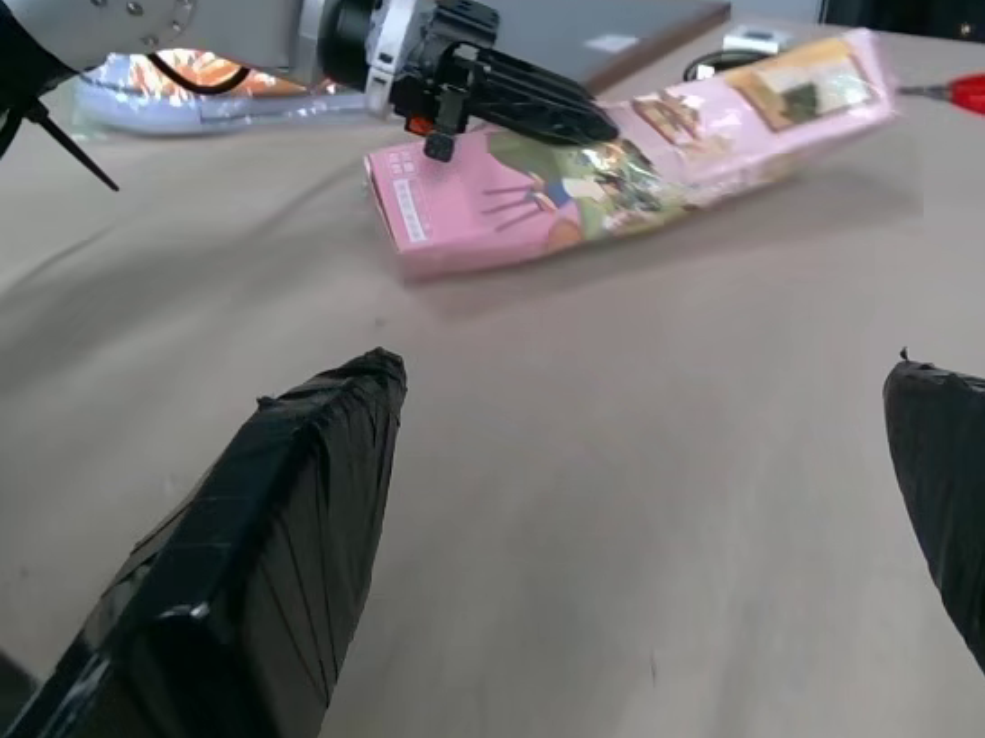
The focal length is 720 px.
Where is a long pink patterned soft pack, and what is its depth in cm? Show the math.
Position in the image: (515, 199)
Edge pixels: (385, 222), (891, 95)
Apparent size = sqrt((891 - 385)^2 + (222 - 95)^2) = 522 px
True size ≈ 26.3 cm
Distance = focal length * true size / apparent size = 720 * 26.3 / 522 = 36.3 cm
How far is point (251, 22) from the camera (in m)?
0.314
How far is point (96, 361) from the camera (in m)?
0.306
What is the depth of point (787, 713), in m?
0.182
